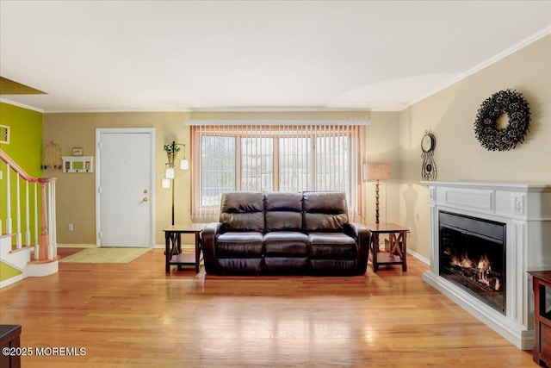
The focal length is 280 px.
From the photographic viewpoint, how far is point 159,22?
2.20 metres

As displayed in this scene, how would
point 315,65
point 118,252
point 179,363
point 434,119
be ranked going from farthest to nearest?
point 118,252 > point 434,119 > point 315,65 > point 179,363

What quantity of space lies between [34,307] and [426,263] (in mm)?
4662

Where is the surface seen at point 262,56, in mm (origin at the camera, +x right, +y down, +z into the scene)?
(-132, -1261, 2807)

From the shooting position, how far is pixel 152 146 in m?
4.89

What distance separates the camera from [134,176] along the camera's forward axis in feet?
16.1

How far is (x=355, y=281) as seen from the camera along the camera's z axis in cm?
338

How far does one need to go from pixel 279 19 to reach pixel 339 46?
725 mm

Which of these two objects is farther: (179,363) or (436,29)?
(436,29)

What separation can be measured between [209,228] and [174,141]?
1935 mm

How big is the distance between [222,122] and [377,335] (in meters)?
3.80

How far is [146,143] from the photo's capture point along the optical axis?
16.1ft

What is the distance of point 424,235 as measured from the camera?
4.16 meters

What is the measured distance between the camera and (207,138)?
488cm

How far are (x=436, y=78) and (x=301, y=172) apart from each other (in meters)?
2.33

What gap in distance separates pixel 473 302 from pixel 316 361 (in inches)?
64.6

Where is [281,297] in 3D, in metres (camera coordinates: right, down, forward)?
(0.07, 1.17, 2.91)

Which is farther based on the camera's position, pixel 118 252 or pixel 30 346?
pixel 118 252

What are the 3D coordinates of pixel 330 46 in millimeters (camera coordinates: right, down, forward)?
(504, -1263, 2615)

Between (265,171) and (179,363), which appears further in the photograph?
(265,171)

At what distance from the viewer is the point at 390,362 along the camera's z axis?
1.89 m

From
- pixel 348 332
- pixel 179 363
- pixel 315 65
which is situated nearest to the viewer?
pixel 179 363

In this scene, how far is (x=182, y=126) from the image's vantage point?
4902mm
